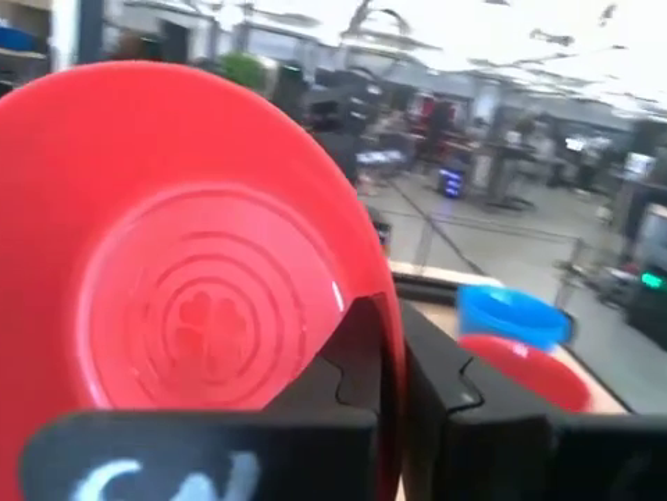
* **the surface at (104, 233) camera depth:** 5.7 inches
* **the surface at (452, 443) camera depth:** 2.3 inches
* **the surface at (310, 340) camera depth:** 5.6 inches
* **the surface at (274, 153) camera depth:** 5.0 inches
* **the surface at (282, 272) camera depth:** 5.6 inches
